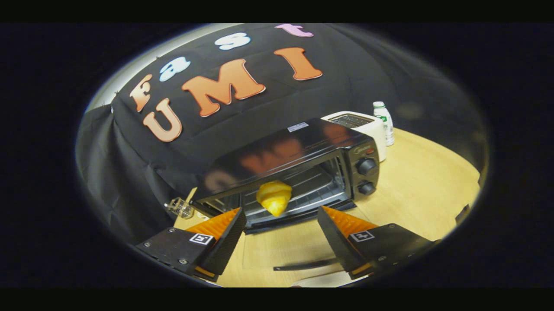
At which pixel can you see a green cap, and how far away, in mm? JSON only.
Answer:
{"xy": [378, 105], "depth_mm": 382}

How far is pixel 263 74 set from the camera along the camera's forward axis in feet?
1.893

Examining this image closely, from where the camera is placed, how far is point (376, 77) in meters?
0.562

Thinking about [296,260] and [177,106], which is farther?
[177,106]

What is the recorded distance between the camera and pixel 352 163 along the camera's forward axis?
0.214m

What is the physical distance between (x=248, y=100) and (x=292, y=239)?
2.290 feet

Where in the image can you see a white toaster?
[363, 122]

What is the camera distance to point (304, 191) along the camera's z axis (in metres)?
0.335

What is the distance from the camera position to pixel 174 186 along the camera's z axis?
2.852 ft

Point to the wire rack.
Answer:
[316,190]

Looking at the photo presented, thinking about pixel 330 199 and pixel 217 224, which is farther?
pixel 330 199

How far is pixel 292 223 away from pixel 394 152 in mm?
441

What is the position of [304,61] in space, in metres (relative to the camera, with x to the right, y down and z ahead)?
(0.128, -0.599, 0.546)

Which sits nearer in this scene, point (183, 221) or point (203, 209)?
point (203, 209)

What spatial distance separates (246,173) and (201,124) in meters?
0.619

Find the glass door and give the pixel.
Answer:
(286,248)

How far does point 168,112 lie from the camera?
1.896ft

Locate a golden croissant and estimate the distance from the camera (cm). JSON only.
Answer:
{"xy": [274, 196], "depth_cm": 28.9}

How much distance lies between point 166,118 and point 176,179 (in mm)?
527

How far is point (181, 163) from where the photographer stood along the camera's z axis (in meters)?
0.784

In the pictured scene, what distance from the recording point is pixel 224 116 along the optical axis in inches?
26.53

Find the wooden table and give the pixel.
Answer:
(423, 181)

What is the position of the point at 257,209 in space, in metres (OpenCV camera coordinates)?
(-0.058, 0.140, 0.337)
